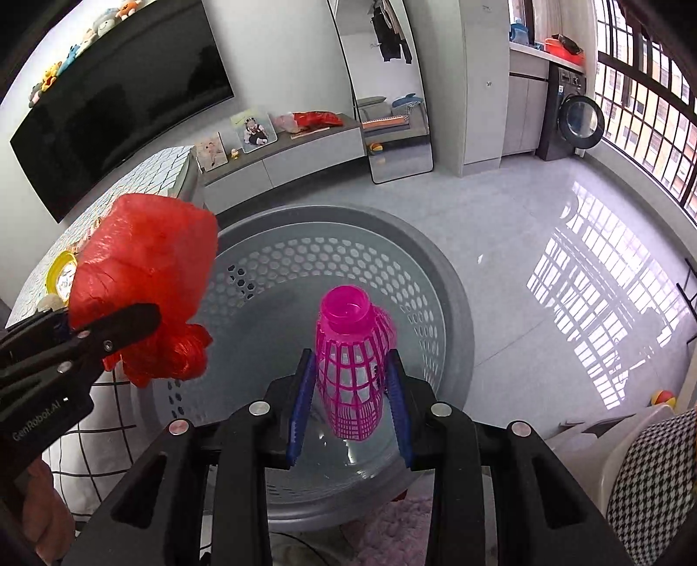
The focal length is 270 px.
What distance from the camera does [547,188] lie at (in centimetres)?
126.8

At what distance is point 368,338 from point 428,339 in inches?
4.99

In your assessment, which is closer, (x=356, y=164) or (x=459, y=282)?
(x=459, y=282)

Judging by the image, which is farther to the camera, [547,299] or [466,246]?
[466,246]

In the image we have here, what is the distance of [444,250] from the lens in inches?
43.06

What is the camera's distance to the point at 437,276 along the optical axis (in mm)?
170

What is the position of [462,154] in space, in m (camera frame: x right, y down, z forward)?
(0.637, -0.811, 1.274)

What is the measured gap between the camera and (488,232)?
112.2 cm

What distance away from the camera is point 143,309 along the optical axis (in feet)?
0.320

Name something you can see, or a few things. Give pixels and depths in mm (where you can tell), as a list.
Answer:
- houndstooth chair (648, 470)
- basket (439, 305): 174 mm
- pink plastic shuttlecock (353, 362): 92 mm

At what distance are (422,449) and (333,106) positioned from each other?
5.298ft

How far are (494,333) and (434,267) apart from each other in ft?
2.710

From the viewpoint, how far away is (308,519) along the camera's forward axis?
0.094 meters

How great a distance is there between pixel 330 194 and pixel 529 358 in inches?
50.59

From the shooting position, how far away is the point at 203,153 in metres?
1.126

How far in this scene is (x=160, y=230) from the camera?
96 mm

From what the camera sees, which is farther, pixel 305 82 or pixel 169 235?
pixel 305 82

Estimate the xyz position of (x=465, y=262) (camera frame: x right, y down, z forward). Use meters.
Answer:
(0.482, -0.145, 1.040)
